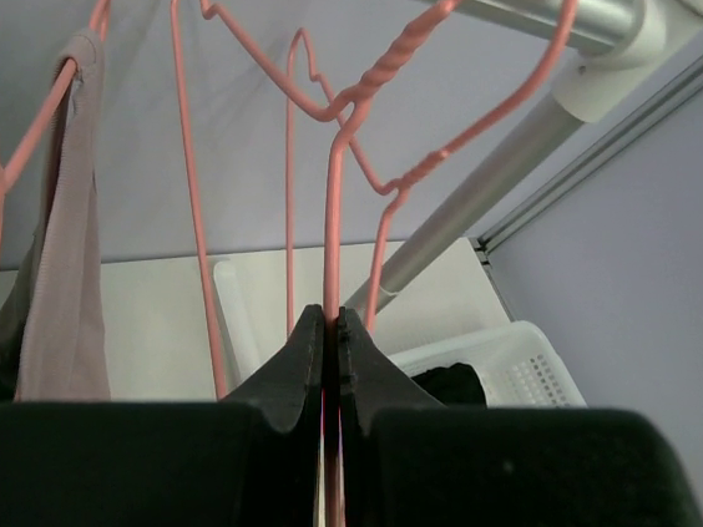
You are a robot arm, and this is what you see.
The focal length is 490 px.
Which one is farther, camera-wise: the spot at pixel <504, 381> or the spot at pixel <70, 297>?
spot at pixel <504, 381>
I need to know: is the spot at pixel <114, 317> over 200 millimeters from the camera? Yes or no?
Yes
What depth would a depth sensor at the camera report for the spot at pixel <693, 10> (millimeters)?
157
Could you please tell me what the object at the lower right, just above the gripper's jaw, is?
A plastic basket
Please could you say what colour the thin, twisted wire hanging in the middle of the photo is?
Salmon pink
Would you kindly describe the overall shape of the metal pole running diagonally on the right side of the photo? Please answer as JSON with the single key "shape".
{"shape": "cylindrical"}
